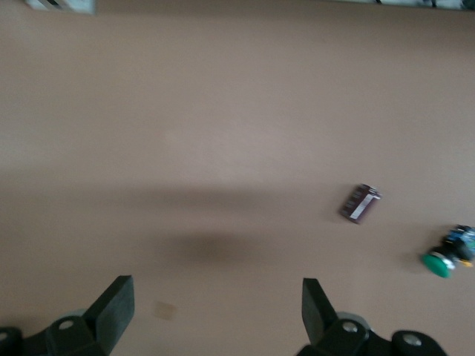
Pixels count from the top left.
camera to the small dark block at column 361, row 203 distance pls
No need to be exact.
390 mm.
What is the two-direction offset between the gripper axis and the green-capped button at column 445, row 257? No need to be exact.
Right by 299 mm and down by 76 mm.
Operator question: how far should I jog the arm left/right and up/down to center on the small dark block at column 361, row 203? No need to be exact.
Right by 179 mm and up by 0 mm.
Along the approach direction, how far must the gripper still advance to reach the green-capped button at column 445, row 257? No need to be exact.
221 mm.
